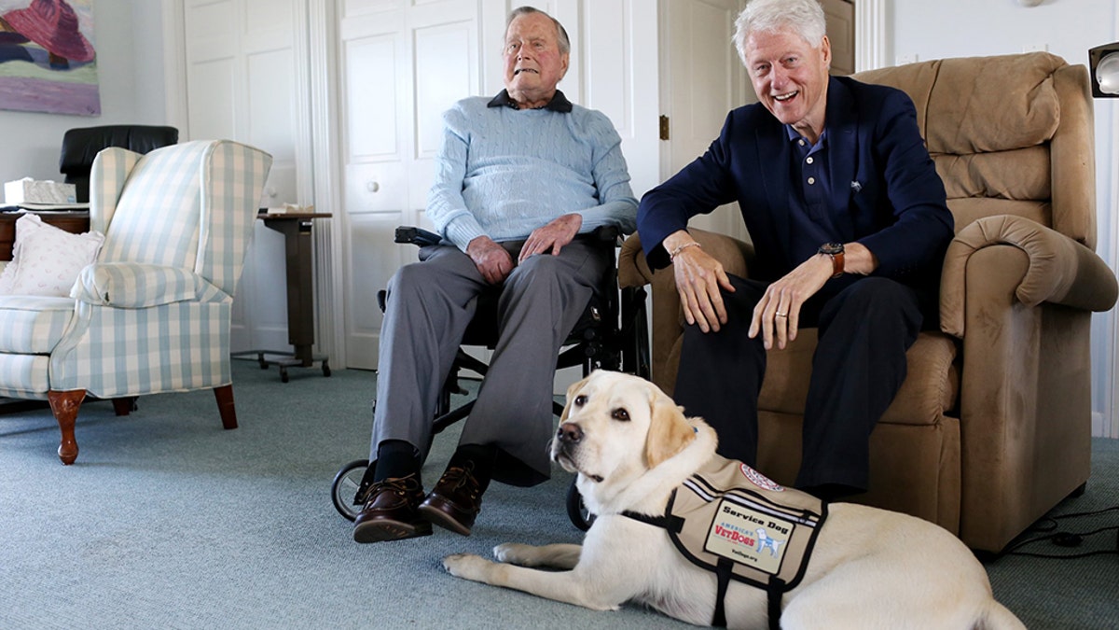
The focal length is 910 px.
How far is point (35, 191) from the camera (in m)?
3.68
